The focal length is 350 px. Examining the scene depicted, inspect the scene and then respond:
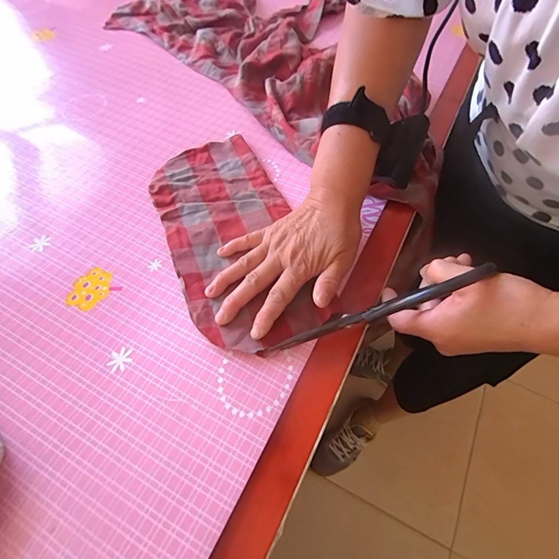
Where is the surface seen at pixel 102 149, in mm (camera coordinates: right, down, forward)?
(-228, -168, 448)

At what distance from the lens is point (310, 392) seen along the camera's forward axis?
305 millimetres

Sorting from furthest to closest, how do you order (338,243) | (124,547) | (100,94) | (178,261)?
(100,94), (178,261), (338,243), (124,547)

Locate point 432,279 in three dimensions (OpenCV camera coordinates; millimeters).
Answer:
(129, 0, 294)

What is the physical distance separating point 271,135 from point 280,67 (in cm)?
13.2

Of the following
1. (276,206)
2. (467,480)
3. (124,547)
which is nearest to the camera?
(124,547)

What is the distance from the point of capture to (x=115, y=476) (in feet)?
0.858

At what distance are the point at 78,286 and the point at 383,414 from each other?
0.747 meters

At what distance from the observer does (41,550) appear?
0.240 m

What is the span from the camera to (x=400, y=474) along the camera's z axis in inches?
37.34

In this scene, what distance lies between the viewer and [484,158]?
419 millimetres

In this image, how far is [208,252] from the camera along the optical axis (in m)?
0.368

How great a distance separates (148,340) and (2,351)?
12.4cm

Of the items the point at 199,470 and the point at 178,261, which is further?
the point at 178,261

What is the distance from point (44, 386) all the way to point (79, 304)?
3.05 inches

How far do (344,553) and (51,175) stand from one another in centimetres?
101.5

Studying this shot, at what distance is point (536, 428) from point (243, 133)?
1.146 metres

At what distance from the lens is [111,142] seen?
0.457 m

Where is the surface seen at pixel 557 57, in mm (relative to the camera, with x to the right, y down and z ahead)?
(167, -133, 209)

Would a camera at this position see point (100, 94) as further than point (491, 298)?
Yes

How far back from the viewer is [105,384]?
29.8 cm

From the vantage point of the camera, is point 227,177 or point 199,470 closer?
point 199,470

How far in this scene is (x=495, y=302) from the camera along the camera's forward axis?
256 millimetres
